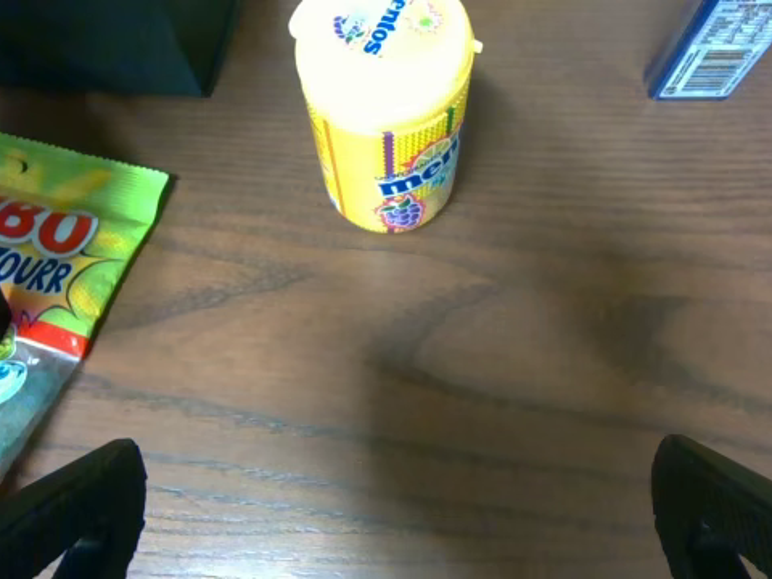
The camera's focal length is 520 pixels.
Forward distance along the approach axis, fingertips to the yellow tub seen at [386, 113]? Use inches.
approx. 3.6 in
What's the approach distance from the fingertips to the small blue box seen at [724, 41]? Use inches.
approx. 6.7 in
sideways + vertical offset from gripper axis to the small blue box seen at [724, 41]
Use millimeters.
right by 140 mm, up by 75 mm
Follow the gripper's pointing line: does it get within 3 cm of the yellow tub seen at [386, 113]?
no
